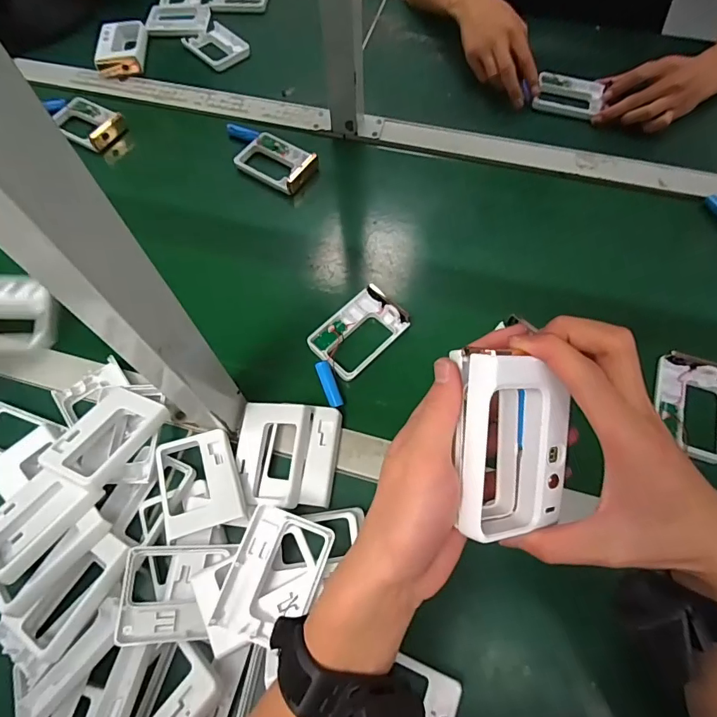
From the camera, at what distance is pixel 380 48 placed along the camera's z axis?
745mm

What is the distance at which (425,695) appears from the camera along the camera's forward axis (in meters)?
0.355

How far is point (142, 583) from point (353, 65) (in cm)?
59.4

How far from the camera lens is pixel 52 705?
1.129 feet

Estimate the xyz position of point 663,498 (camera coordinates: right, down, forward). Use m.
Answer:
(0.146, 0.067, 0.221)

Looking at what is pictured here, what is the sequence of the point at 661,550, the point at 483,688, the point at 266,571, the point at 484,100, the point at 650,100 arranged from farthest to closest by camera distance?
the point at 484,100 → the point at 650,100 → the point at 483,688 → the point at 266,571 → the point at 661,550

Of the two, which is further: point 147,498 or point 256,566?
point 147,498

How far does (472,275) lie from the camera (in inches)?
22.70

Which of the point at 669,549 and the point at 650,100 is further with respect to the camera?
the point at 650,100

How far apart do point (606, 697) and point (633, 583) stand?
16.8cm

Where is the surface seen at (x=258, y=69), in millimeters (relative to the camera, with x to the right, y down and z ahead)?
(-154, -446, 713)

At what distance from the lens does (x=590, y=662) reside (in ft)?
1.216

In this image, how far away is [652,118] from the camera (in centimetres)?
60.3

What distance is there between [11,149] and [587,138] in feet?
2.264

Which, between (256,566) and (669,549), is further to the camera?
(256,566)

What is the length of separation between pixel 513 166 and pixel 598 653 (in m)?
0.533

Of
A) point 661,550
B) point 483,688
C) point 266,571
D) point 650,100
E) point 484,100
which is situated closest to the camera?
point 661,550

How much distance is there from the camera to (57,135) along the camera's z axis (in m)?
0.182

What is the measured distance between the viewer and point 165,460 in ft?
1.398

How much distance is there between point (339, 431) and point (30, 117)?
1.109 ft

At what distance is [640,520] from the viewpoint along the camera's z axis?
221mm

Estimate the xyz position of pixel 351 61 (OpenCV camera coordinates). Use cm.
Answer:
(-0.8, -35.4, 55.1)

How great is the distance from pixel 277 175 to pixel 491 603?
55.0cm
